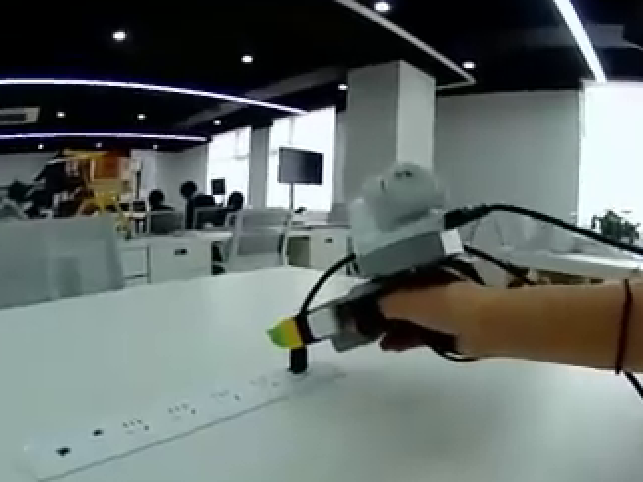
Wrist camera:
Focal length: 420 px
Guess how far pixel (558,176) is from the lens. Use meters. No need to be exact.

About 4.09 m

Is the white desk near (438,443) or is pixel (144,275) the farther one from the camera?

Pixel (144,275)

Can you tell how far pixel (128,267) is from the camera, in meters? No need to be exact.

About 2.06 m

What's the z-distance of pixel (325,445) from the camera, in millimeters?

About 258 mm

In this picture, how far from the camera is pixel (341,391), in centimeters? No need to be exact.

About 35 cm

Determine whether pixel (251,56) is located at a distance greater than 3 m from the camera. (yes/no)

Yes

